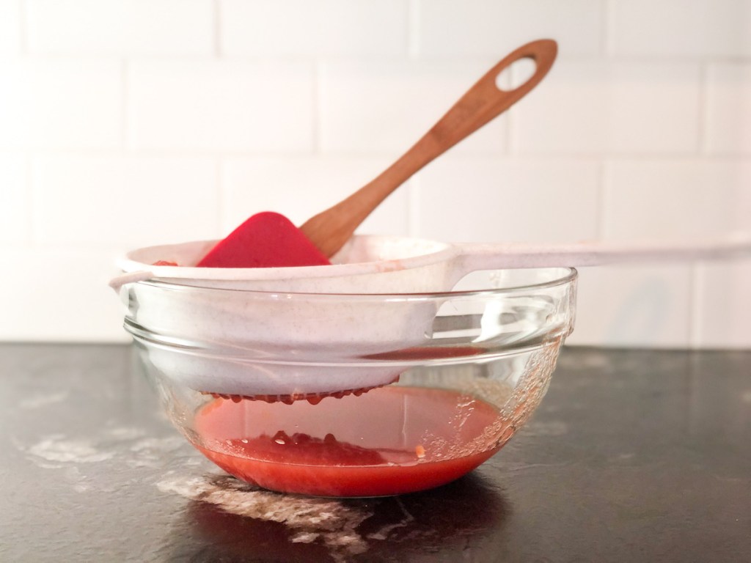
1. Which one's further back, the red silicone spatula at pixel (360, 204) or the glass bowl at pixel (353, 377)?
the red silicone spatula
